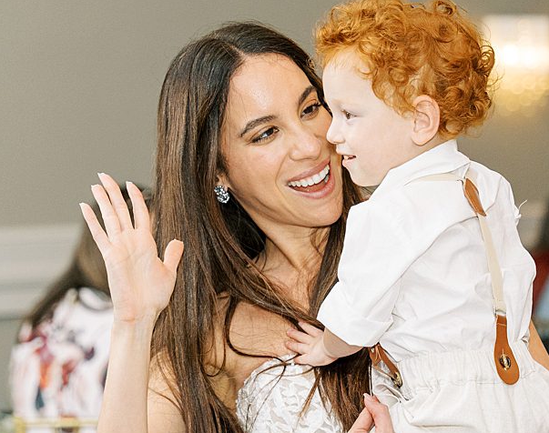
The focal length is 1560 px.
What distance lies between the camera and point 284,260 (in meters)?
2.06

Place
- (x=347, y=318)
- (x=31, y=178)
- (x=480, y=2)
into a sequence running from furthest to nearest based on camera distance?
(x=480, y=2) > (x=31, y=178) > (x=347, y=318)

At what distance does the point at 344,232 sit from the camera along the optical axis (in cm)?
203

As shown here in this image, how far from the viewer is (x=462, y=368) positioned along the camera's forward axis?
1729 millimetres

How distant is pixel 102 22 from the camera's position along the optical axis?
6.05m

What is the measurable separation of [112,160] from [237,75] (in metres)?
4.13

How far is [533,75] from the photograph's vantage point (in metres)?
7.31

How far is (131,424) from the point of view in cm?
175

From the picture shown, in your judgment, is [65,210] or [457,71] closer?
[457,71]

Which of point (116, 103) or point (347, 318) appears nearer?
point (347, 318)

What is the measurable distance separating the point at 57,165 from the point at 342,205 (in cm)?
402

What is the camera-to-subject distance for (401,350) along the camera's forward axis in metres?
1.79

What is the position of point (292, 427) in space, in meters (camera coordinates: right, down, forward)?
(0.02, 0.25, 1.82)

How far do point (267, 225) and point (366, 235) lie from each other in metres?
0.29

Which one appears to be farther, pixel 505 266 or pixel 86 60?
pixel 86 60

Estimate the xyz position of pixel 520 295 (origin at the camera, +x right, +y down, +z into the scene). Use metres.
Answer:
(0.29, 0.09, 1.81)

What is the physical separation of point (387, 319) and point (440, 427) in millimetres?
133

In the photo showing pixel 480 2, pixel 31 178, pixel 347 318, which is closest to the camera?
pixel 347 318

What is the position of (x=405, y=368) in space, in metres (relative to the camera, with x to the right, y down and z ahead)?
(0.15, 0.17, 1.77)

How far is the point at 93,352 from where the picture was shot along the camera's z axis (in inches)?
155

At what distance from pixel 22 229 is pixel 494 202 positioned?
415 cm

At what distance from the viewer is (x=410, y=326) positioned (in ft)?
5.77

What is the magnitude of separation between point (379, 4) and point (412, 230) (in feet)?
0.87
